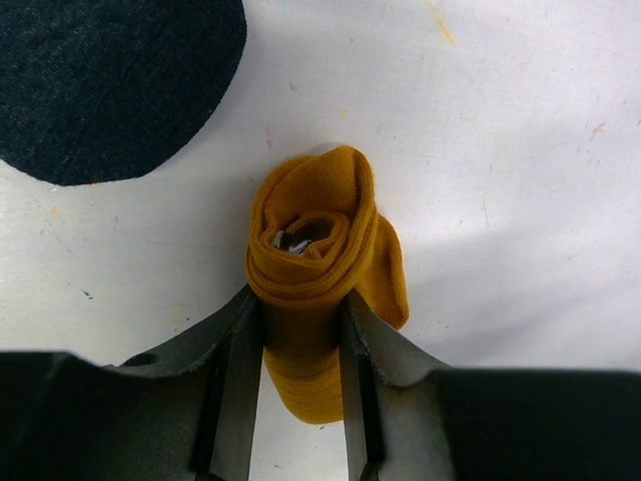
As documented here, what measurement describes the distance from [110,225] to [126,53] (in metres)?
0.05

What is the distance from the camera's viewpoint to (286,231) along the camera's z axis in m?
0.14

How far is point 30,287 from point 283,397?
0.319ft

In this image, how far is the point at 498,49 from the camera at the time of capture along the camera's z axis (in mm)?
174

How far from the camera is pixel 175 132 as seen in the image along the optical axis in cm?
11.0

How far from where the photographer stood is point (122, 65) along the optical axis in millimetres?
101

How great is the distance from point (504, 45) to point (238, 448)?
0.19 metres

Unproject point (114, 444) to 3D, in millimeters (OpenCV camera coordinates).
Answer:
(-25, 25, 47)

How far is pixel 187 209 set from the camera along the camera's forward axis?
0.14m

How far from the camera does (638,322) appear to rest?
398mm

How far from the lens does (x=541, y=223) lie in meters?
0.24

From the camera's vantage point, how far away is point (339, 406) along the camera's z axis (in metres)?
0.16

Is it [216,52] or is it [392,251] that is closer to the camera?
[216,52]

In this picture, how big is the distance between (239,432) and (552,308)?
276 millimetres

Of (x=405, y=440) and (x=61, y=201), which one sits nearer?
(x=405, y=440)

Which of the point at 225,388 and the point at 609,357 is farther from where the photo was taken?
the point at 609,357

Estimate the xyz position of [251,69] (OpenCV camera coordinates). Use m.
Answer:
(-0.022, -0.057, 0.128)

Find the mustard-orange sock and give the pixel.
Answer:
(321, 241)
